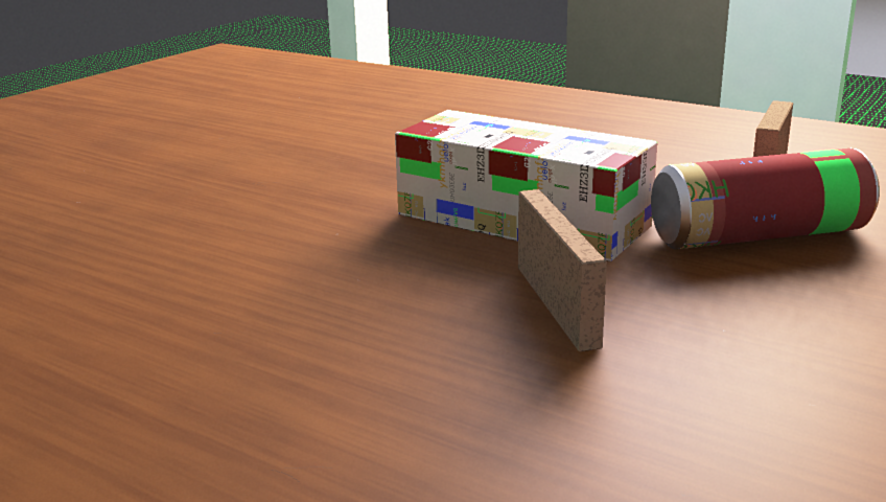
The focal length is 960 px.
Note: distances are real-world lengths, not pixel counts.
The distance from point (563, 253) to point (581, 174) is 9.9cm.
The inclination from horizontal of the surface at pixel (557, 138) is 0 degrees.
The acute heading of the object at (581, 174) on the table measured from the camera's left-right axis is 33 degrees.
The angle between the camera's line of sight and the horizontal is 24 degrees.
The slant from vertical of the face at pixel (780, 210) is 3 degrees.
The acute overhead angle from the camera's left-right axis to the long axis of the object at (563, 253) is 77 degrees.
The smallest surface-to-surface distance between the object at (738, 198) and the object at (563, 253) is 8.5cm.
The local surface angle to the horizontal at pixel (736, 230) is 68 degrees.
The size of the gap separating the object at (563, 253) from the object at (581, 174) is 2.8cm.
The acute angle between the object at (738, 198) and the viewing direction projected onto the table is 79 degrees.
